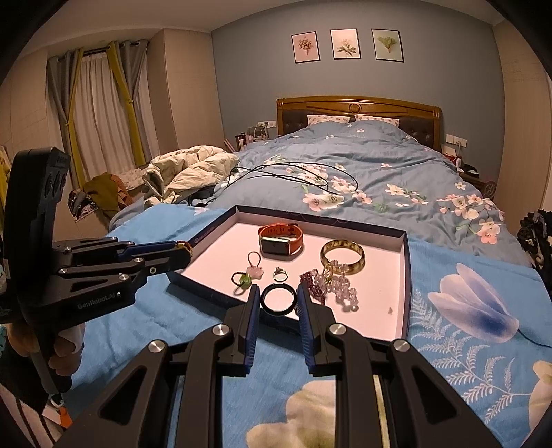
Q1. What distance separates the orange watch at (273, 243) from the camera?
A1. 0.293 m

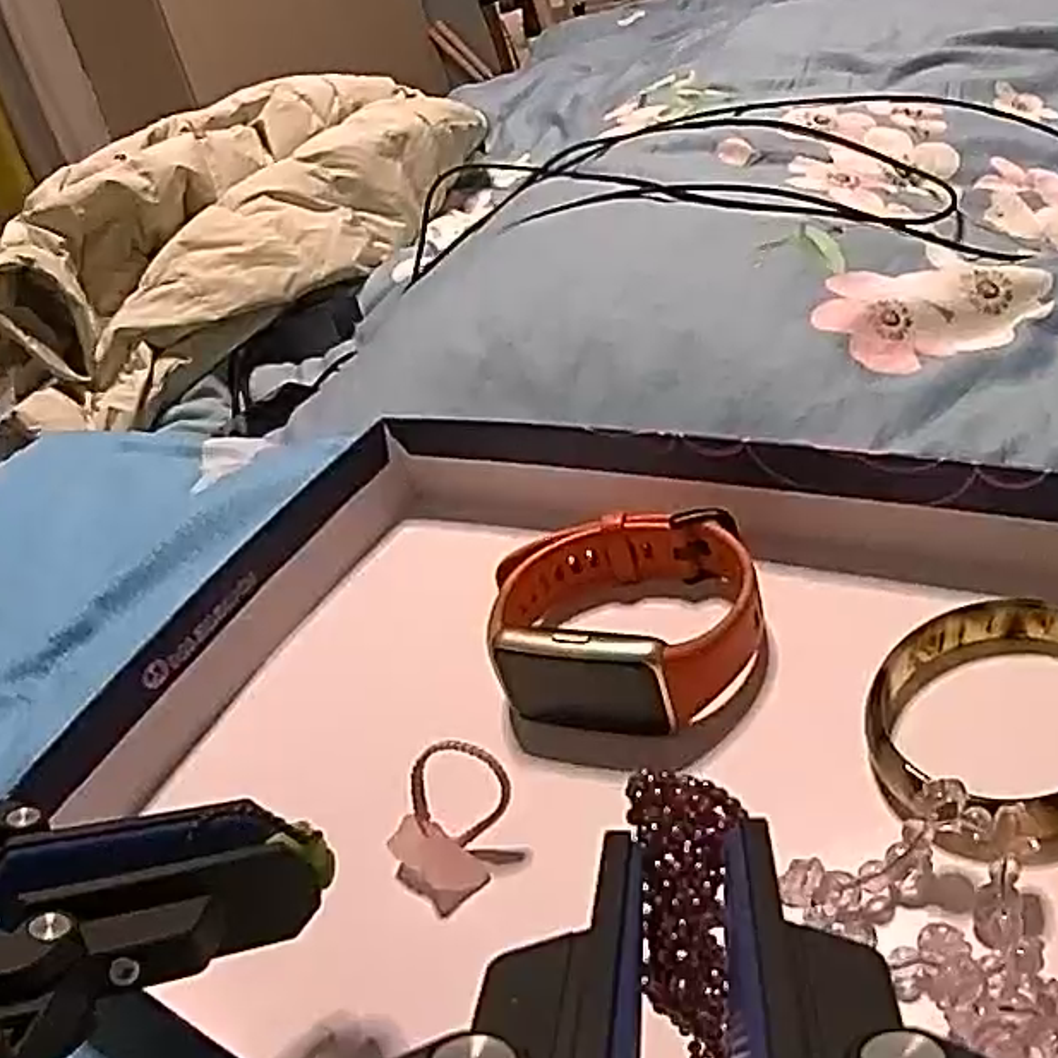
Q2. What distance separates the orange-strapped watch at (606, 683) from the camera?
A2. 0.230 m

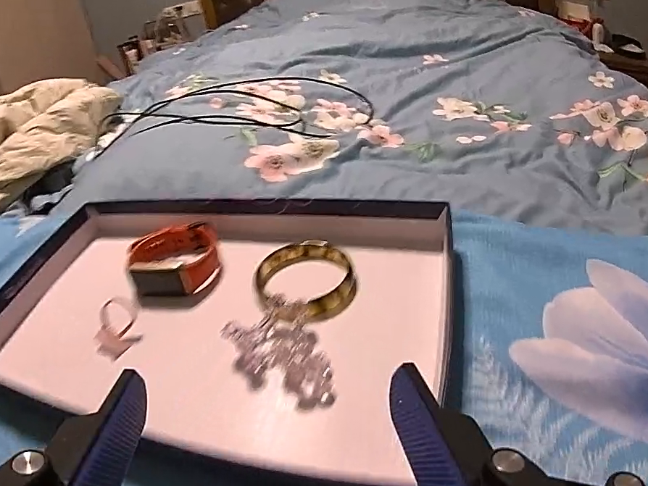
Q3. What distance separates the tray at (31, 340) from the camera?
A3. 0.285 m

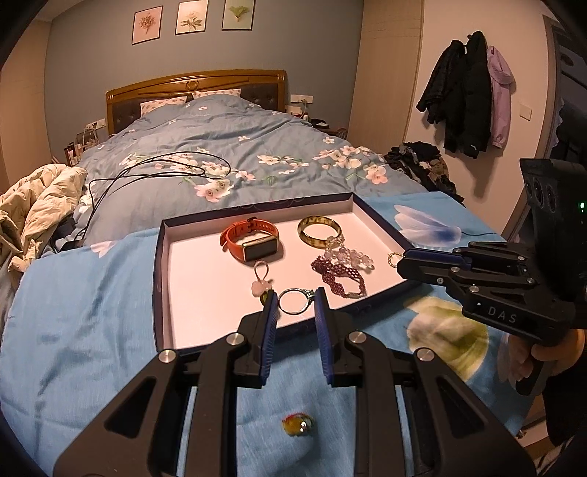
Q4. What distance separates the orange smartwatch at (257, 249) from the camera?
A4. 0.255 m

